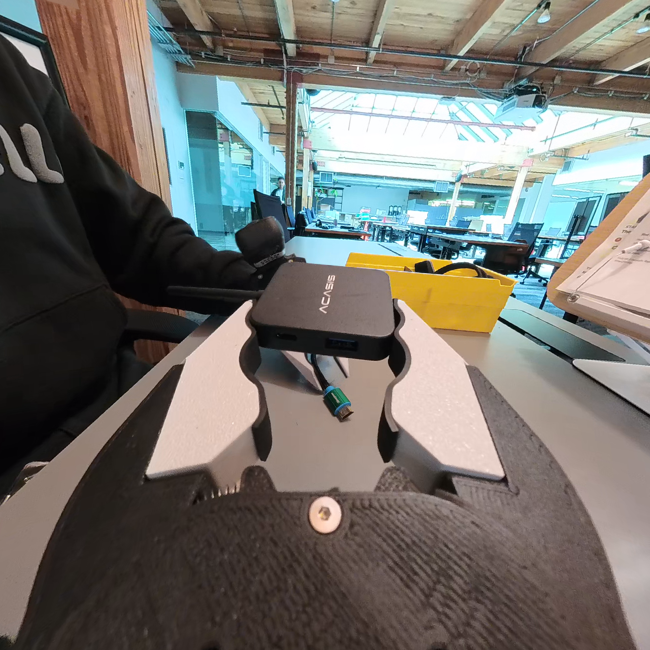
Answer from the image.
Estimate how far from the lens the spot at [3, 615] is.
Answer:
126 mm
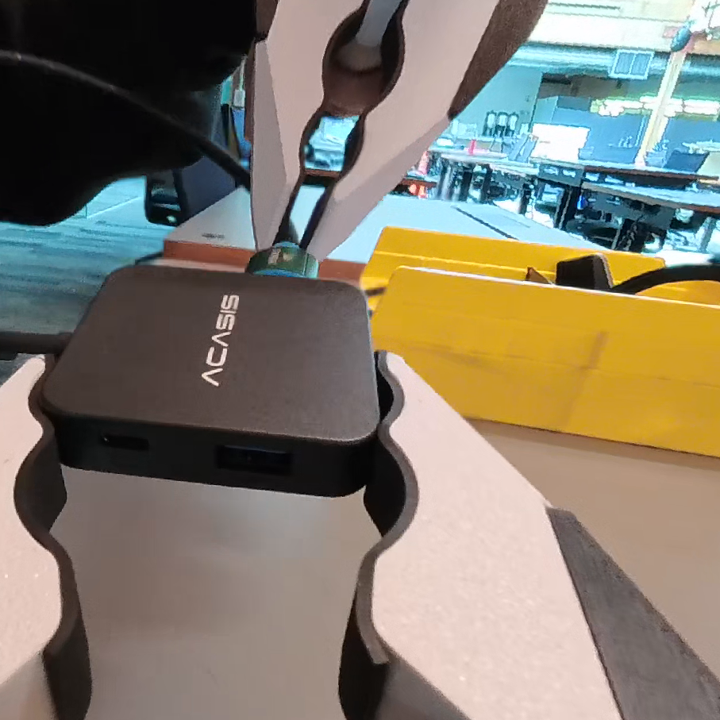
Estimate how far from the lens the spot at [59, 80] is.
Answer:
315 mm
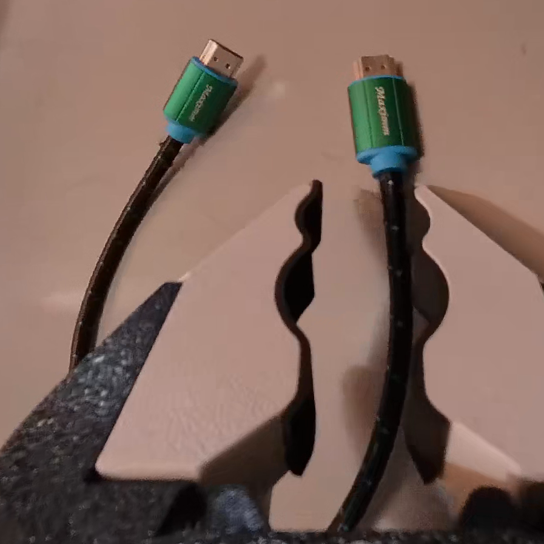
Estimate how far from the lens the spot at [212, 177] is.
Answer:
207 mm
